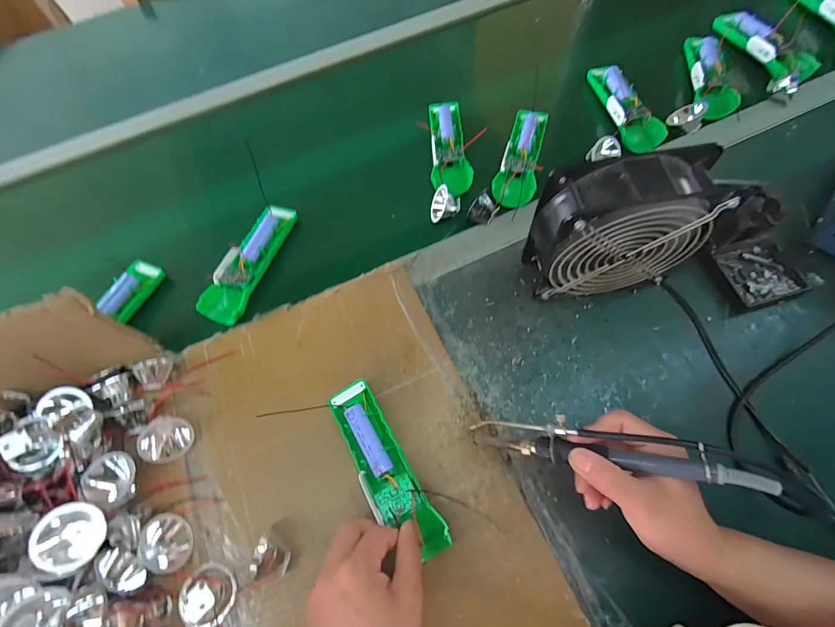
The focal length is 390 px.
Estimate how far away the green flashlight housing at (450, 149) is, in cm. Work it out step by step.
Edges: (451, 101), (454, 196)
Real span ≈ 13.0 cm
Span in the image = √((454 - 451)² + (196 - 101)²) = 95 px
Depth = focal length × real span / span in the image = 390 × 13.0 / 95 = 53.4 cm
